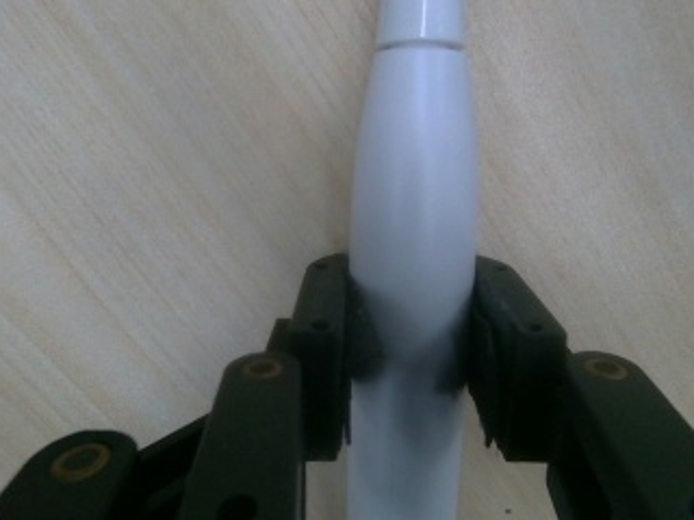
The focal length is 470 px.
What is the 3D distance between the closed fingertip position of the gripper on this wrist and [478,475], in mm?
61

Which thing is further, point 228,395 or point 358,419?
point 358,419

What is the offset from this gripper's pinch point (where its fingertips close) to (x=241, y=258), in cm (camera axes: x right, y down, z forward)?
(-3.7, -0.7, 0.1)

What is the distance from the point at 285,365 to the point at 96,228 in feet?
0.23

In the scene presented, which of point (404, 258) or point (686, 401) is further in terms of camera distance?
point (686, 401)

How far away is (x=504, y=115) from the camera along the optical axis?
4.02 inches

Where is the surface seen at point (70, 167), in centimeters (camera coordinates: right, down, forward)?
(-6.2, -2.1, 10.8)

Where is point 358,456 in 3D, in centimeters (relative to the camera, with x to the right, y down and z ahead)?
(0.2, 3.8, 9.1)

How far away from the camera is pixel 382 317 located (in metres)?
0.08

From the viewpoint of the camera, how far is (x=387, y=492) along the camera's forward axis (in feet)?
0.29

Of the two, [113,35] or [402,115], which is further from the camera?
[113,35]

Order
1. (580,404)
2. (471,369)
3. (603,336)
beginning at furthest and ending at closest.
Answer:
(603,336)
(471,369)
(580,404)

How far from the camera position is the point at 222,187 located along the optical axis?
10.8 centimetres

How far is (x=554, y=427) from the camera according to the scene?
72 millimetres

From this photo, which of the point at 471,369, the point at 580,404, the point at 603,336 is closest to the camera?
the point at 580,404

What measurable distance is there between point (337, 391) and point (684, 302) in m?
0.10

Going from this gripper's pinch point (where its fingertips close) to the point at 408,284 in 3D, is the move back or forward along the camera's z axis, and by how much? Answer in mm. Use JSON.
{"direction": "back", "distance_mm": 32}

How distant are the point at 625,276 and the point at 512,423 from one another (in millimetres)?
61

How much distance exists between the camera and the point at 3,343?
12.1 cm

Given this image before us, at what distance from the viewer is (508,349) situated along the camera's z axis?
0.240 ft

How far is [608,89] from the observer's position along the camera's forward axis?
10.0 centimetres

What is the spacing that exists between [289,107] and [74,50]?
0.05 metres

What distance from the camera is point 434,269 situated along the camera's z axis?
0.08 meters

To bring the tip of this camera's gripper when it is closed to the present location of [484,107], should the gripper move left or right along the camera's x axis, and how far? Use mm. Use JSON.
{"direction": "right", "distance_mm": 18}

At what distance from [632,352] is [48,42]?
6.04 inches

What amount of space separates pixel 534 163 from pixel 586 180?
13 millimetres

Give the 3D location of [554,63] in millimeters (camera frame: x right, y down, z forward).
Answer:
(44, -42, 99)
